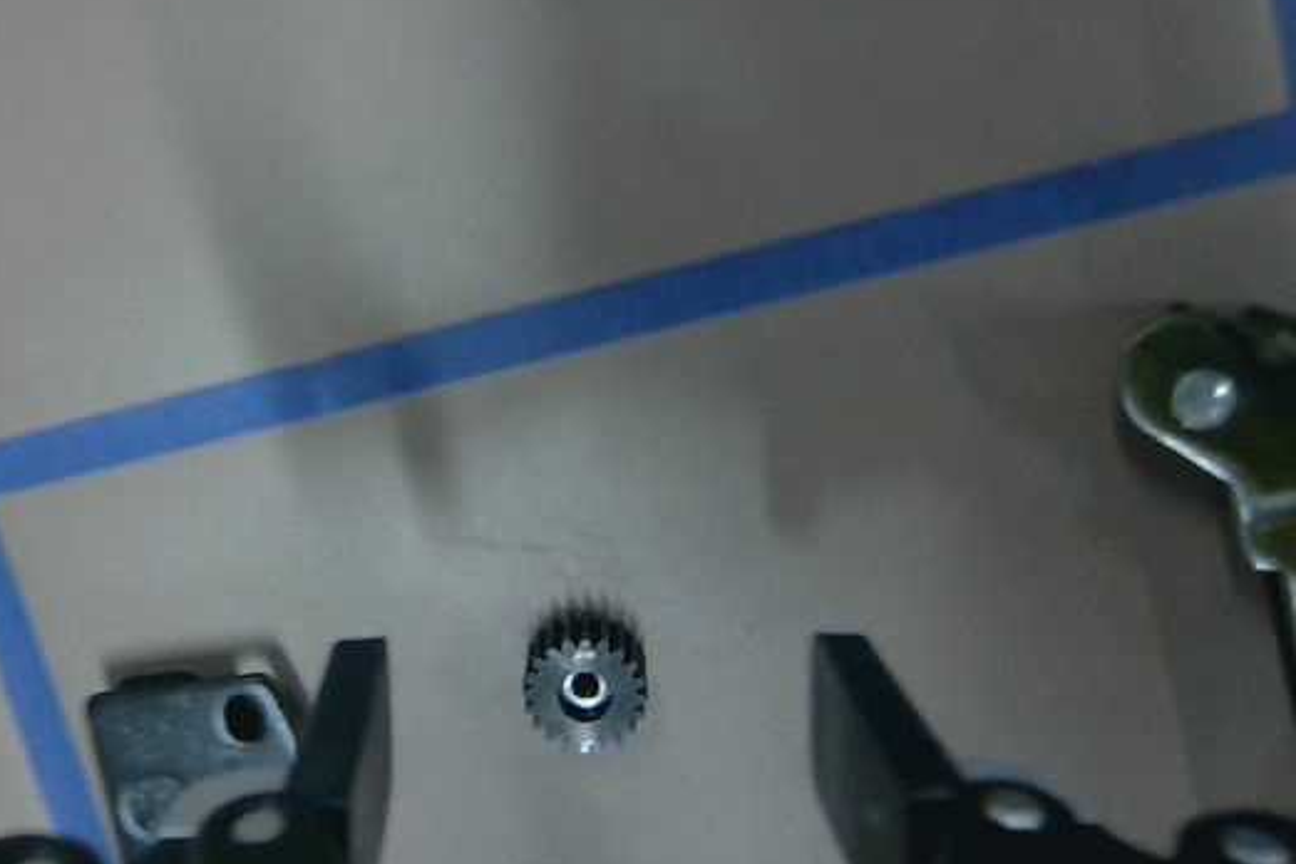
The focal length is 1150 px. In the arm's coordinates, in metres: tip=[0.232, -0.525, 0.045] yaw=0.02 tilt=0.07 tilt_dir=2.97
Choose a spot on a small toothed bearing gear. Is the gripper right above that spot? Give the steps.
Small toothed bearing gear: at (587, 688)
Spot straight below the gripper: (598, 584)
Error right in the image ≈ -0.002 m
Error up in the image ≈ -0.017 m
Image right, in the arm's axes = (cos(yaw), sin(yaw)) = (cos(0.02), sin(0.02)) = (1.000, 0.020)
Image up, in the arm's axes = (-sin(yaw), cos(yaw)) = (-0.020, 1.000)
Move = error right · image right + error up · image up = -0.002 · (1.000, 0.020) + (-0.017) · (-0.020, 1.000) = (-0.002, -0.017) m
Goal = tip + move = (0.232, -0.525) + (-0.002, -0.017) = (0.230, -0.542) m
Length of the move = √((-0.002)² + (-0.017)²) = 0.017 m
Lined up (within 0.02 m)? 0.017 < 0.02, so yes
